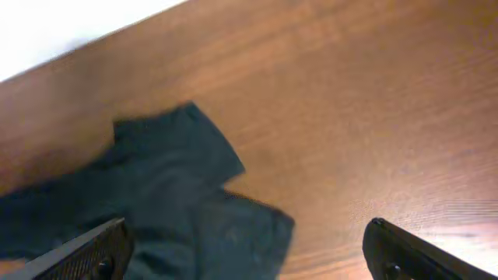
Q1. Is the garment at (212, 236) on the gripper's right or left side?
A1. From what I can see, left.

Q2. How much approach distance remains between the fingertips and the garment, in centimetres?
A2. About 17.8 centimetres, forward only.

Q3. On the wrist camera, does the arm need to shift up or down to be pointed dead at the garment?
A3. Down from the camera's view.

